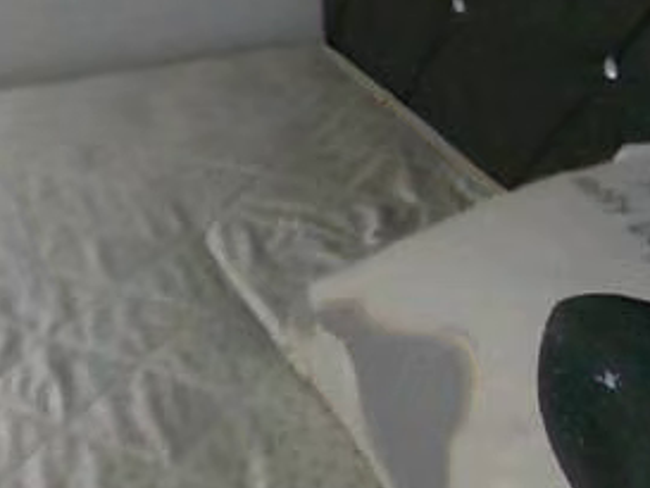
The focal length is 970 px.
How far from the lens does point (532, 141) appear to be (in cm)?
99.5

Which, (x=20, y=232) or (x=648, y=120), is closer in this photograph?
(x=648, y=120)

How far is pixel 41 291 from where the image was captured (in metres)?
0.89

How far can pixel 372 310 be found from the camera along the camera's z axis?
688mm

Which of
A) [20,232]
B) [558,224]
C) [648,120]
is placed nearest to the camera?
[558,224]

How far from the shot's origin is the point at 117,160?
1.14 m

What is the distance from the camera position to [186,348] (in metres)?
0.81

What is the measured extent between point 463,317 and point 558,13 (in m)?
0.41

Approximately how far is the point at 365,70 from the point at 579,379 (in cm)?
127.9

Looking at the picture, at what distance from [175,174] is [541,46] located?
413 millimetres

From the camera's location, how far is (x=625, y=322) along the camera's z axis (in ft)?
0.32

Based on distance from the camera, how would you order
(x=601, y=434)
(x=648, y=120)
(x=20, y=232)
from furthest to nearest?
(x=20, y=232)
(x=648, y=120)
(x=601, y=434)

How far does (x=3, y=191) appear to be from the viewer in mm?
1065

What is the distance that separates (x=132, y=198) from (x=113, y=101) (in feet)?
0.96

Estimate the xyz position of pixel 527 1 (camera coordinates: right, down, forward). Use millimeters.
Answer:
(187, -230, 960)

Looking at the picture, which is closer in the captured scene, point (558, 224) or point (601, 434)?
point (601, 434)

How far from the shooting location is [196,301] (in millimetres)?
879

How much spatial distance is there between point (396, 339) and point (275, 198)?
429mm

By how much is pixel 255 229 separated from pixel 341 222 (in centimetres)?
8.8

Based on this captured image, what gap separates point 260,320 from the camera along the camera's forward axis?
856 millimetres

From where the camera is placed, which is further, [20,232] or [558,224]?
[20,232]

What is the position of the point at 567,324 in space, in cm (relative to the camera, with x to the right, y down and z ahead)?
(2.5, 0.8, 10.5)

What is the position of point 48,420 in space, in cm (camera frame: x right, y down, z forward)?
(-21.3, 13.7, 72.5)
